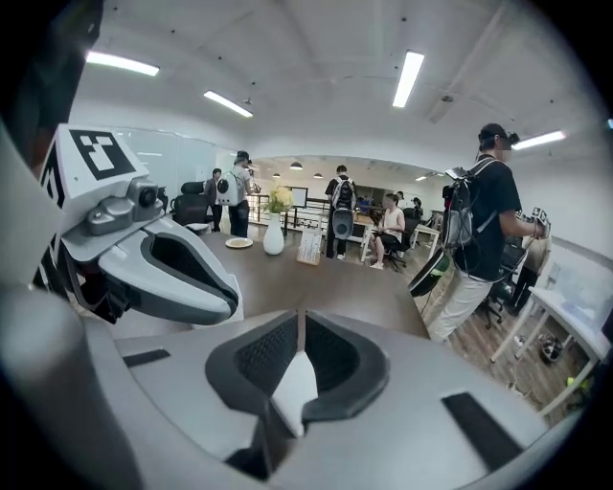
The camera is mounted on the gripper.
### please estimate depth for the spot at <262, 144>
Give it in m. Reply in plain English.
Approximately 3.78m.

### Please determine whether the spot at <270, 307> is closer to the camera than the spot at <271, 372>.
No.

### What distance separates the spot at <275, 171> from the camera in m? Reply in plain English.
About 4.96m.

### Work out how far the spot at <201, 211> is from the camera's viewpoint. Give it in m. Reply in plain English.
I'd say 1.44m.

